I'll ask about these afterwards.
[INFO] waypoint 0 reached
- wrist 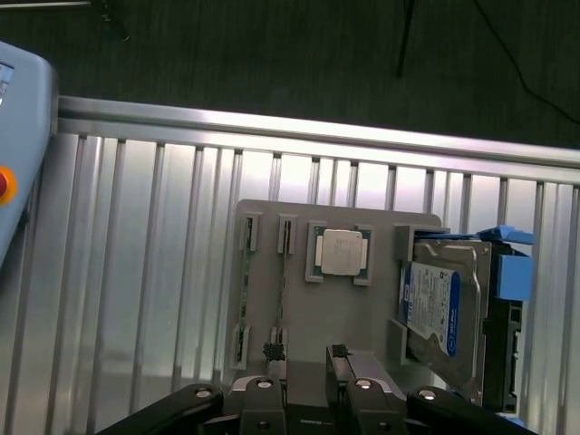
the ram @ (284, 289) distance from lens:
35.2 cm.
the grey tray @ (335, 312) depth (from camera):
35.4 cm.
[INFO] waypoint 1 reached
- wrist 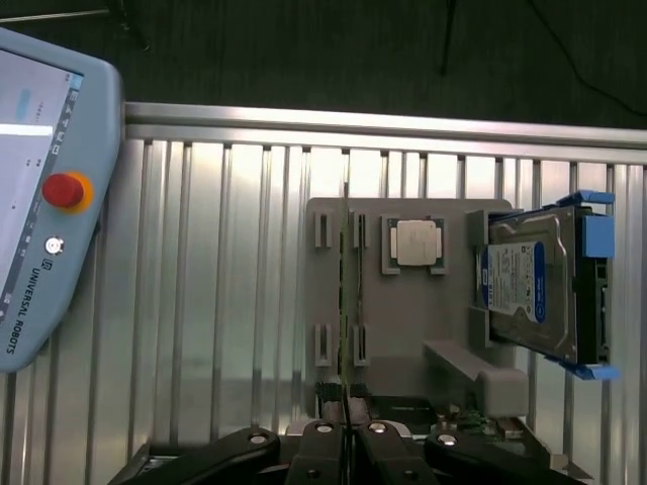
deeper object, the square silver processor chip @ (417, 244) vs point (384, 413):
The square silver processor chip @ (417, 244).
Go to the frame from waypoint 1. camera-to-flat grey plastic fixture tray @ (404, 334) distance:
39.1 cm.
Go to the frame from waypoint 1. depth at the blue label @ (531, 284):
29.5 cm.
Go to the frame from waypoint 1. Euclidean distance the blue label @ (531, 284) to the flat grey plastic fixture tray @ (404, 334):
13.5 cm.
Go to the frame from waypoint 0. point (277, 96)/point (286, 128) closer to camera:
Point (286, 128).
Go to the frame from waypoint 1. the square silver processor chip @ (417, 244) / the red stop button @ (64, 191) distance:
31.7 cm.
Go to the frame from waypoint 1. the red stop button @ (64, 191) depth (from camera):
33.4 cm.
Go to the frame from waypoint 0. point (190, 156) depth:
36.3 cm.
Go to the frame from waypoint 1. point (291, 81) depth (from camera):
125.3 cm.
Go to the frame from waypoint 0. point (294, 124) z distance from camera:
36.8 cm.
